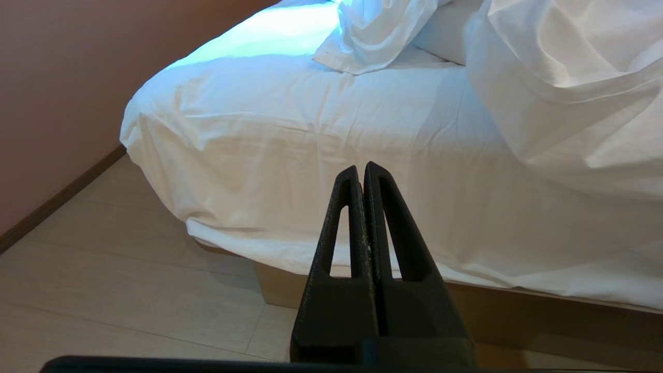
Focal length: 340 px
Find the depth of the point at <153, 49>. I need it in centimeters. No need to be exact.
The camera is 155 cm from the point at <153, 49>.
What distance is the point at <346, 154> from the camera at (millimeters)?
The depth is 473 mm.
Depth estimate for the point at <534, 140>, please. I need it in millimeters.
Somewhere near 270 mm.
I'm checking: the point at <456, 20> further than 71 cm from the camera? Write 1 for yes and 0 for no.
0
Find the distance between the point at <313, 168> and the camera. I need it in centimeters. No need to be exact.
That's 50 cm.
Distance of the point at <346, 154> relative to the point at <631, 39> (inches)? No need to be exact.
Estimated: 12 in.
